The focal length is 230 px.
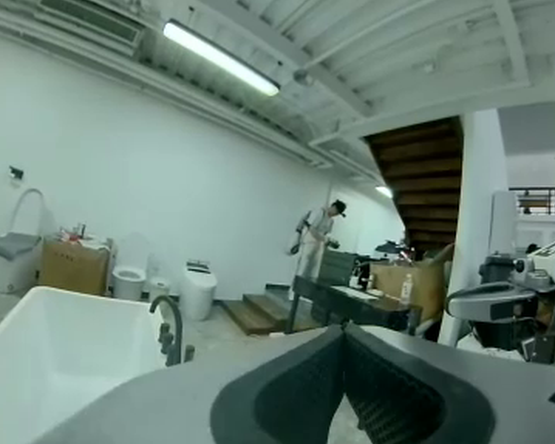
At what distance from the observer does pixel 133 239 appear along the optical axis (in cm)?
260.6

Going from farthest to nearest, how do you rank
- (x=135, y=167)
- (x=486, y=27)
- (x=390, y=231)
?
(x=390, y=231) → (x=135, y=167) → (x=486, y=27)

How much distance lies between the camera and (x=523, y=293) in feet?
0.564

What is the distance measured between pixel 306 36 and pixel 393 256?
2.691m

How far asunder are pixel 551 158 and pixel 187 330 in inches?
356.96

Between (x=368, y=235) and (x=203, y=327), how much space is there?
154.60 inches

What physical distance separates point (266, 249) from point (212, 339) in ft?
5.604

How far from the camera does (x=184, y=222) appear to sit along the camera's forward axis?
315.2 cm

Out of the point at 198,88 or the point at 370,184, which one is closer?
the point at 198,88

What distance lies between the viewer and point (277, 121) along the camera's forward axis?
3.558m

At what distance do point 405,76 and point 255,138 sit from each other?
2281mm

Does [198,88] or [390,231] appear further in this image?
[390,231]

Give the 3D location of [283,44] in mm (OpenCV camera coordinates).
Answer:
(-17, -1587, 1800)

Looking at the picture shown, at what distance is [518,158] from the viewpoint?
4648 millimetres

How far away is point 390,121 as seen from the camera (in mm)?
2214

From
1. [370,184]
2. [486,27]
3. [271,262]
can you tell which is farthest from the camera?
[370,184]

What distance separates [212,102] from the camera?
2.794 metres

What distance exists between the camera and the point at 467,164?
1479mm

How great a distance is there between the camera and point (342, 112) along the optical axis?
2.772 m

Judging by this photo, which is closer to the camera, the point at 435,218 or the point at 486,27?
the point at 486,27

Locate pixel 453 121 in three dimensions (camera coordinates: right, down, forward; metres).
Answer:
(1.773, -1.057, 1.837)

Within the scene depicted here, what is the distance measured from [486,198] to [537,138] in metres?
5.157

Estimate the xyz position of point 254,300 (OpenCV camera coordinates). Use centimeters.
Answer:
(-34.6, 110.5, 327.6)
